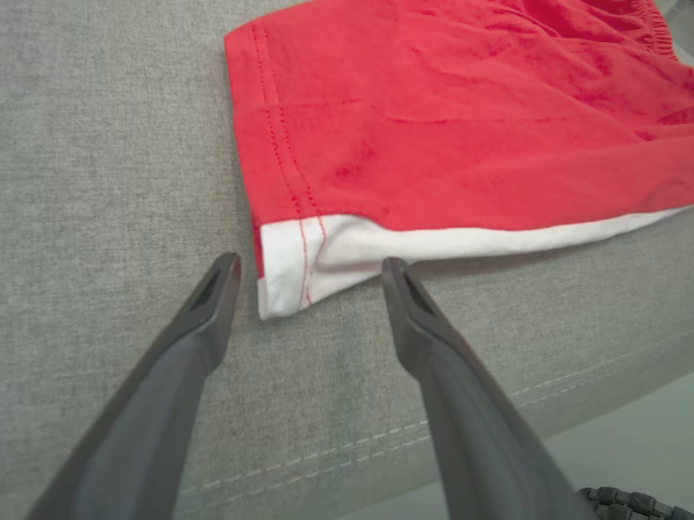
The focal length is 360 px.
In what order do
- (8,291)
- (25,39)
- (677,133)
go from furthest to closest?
(677,133), (25,39), (8,291)

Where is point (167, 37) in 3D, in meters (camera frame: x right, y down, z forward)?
(-0.073, -0.091, 0.131)

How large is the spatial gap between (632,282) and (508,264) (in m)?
0.082

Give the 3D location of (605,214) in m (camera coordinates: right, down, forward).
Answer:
(0.109, -0.020, 0.162)

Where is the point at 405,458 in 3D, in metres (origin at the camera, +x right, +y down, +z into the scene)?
(0.019, 0.066, 0.122)

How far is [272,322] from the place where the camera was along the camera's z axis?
4.34 inches

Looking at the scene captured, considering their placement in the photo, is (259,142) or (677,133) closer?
(259,142)

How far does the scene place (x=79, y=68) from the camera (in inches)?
4.39

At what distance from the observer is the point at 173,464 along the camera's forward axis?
62 mm

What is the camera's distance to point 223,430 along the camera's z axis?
0.097m

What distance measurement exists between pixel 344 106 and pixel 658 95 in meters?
0.223

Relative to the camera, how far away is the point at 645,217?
175mm

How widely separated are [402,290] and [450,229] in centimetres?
4.6

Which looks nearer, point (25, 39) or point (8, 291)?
point (8, 291)

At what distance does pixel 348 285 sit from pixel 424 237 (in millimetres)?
30

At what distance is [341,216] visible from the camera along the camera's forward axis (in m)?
0.097

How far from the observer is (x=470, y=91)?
182mm

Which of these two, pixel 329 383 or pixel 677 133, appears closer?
pixel 329 383

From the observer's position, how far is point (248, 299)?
0.109 metres

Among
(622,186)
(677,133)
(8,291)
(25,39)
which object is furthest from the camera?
(677,133)

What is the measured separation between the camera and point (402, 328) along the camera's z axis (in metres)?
0.088

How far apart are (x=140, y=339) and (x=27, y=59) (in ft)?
0.358

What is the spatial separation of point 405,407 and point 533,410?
6.1 centimetres
